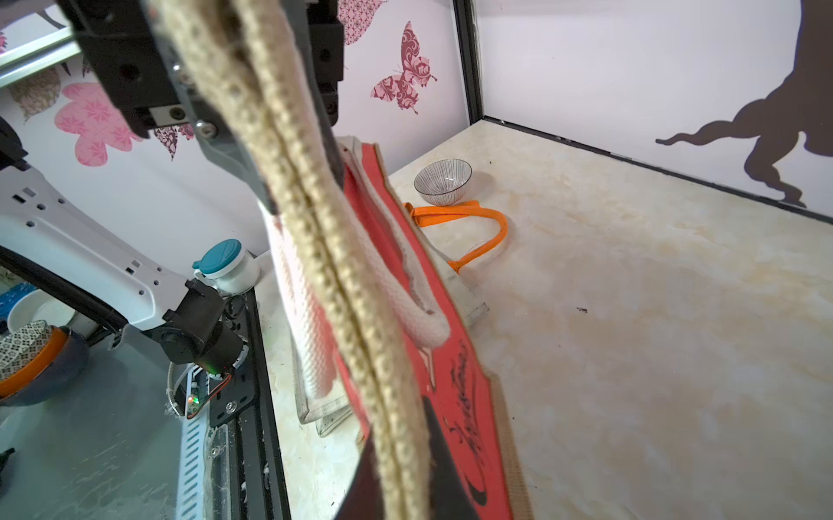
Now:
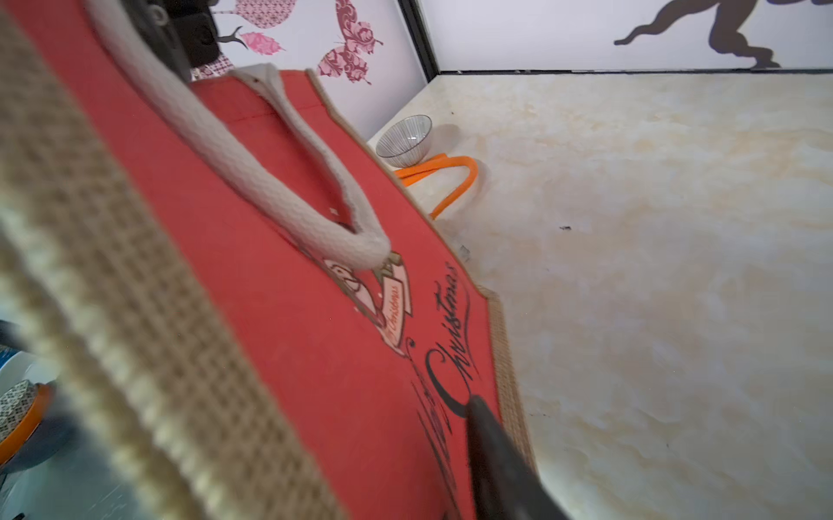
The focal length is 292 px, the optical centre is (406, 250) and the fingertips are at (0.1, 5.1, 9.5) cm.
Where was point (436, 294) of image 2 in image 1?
[451, 371]
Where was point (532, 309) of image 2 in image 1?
[539, 381]
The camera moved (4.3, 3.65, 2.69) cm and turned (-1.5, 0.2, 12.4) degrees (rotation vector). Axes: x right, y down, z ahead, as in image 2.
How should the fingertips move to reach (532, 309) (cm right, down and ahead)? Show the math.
Same point in image 1: (539, 381)
Lens distortion: small, but non-square pixels can throw off triangulation
Depth by eye ≈ 31.7 cm
Right of the camera ≈ 13.7 cm
Down from the camera ≈ 6.0 cm
From the fingertips = (right, down, depth) - fingertips = (13.7, 6.0, 31.7) - (0.1, 5.1, 9.5) = (13.6, 0.9, 22.2) cm
Is that point where the fingertips would close? no
